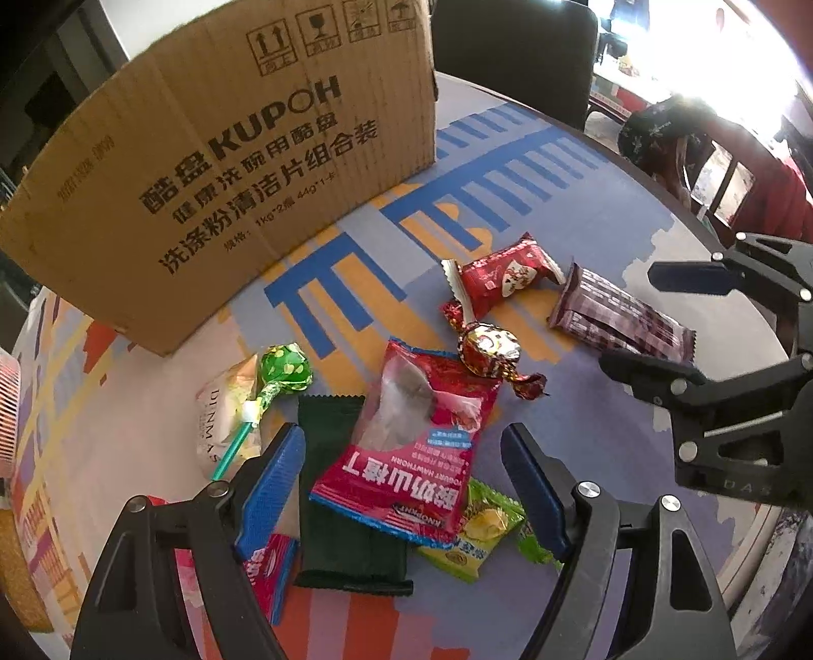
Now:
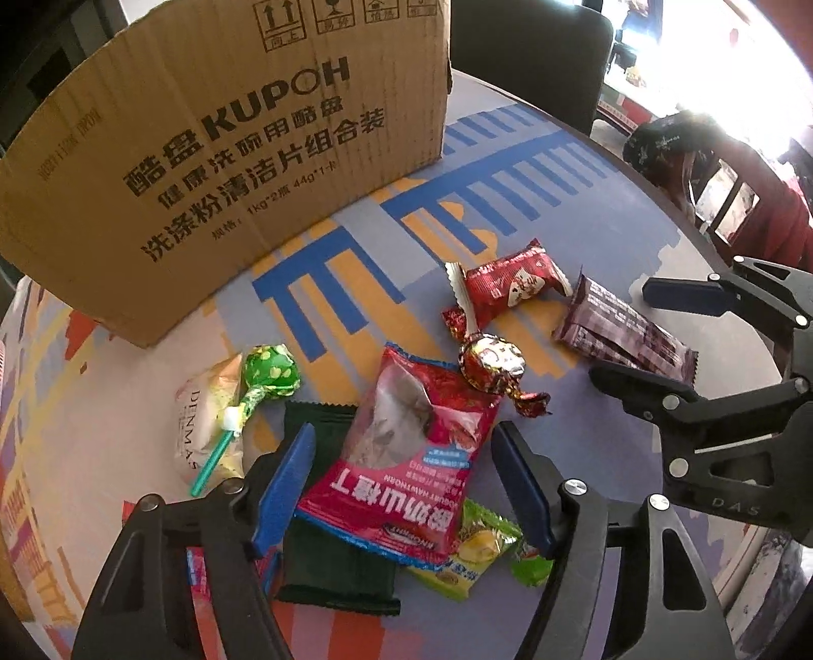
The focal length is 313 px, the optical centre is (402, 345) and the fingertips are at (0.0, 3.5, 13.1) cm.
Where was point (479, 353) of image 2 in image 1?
[475, 339]
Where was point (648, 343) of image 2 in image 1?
[643, 325]
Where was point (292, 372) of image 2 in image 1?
[304, 368]
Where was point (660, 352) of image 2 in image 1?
[656, 332]
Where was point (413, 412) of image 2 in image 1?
[417, 399]
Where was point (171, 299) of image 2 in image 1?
[188, 308]
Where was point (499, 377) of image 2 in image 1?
[495, 361]
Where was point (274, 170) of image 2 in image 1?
[278, 184]
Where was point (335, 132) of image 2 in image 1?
[331, 145]
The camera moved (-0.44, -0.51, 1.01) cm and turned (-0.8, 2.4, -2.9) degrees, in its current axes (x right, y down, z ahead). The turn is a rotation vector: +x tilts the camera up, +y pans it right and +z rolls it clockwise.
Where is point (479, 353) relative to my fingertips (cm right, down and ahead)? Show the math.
In image 1: (475, 339)
Lens distortion: small
With the camera's turn undone = (475, 339) rotated by (0.8, -2.4, 2.9) degrees = (462, 338)
Disparity in x = 462 - 479 = -17 px
Pixels from centre = 462 - 402 = 60 px
Depth = (focal length × move right - pixels from centre × move ahead) / disparity = (313 × (-0.44) - 60 × 1.01) / (-17) = (-137.72 - 60.6) / (-17) = -198.32 / (-17) = 11.7 cm
Right of the camera = (x - centre x) × depth / focal length = (479 - 402) × 11.7 / 313 = 2.9 cm
Down from the camera = (y - centre y) × depth / focal length = (353 - 345) × 11.7 / 313 = 0.3 cm
From the fingertips = (right, down, depth) - fingertips = (2.9, 0.3, 11.7) - (0.0, 3.5, 13.1) = (2.9, -3.2, -1.4) cm
Between the fingers? no
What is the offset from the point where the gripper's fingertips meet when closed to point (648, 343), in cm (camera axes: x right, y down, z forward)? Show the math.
In image 1: (643, 325)
Lens distortion: too large to triangulate
Depth by eye ≈ 12.4 cm
Right of the camera ≈ 12.6 cm
Down from the camera ≈ -0.1 cm
From the fingertips = (right, down, depth) - fingertips = (12.6, -0.1, 12.4) - (0.0, 3.5, 13.1) = (12.6, -3.6, -0.7) cm
Between the fingers? no
